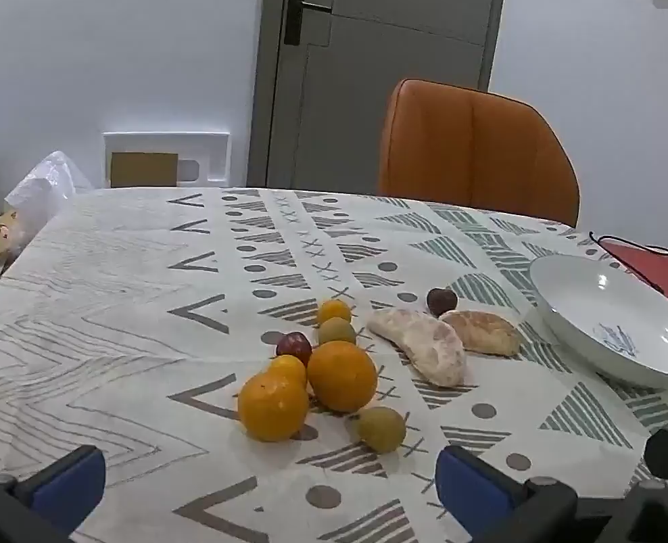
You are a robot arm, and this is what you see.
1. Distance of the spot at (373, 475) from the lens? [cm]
25.3 cm.
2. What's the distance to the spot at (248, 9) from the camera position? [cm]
157.3 cm.
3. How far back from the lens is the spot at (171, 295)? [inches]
14.7 in.
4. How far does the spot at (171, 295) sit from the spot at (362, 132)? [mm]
1598 mm.
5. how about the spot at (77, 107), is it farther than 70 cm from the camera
Yes.
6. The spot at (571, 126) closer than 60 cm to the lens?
No.
